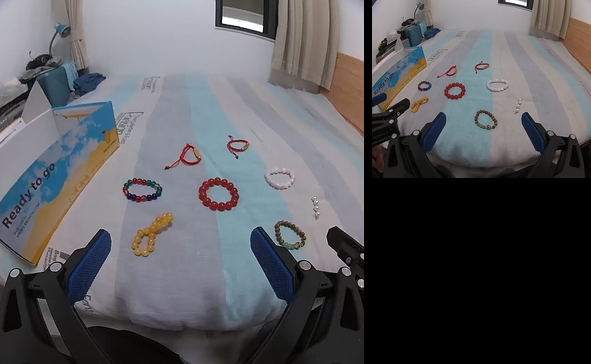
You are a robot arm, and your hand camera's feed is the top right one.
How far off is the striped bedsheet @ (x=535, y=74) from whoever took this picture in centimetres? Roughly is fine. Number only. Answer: 41
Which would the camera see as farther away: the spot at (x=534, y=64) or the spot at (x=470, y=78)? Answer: spot at (x=534, y=64)
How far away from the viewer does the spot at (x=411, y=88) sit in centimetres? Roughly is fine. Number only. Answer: 32
